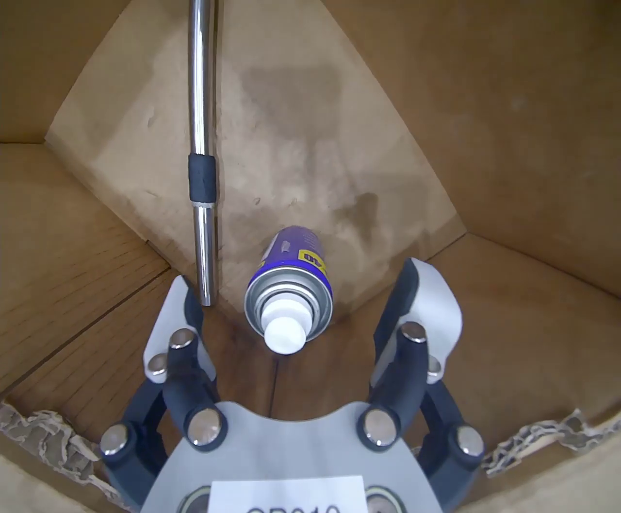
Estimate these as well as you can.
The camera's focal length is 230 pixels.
Measured from the camera, pixel (157,217) is 8 in away.
Looking through the camera, the metal tube at (201,145) is about 6 in away.
Pixel (309,38) is at a depth of 6 in.
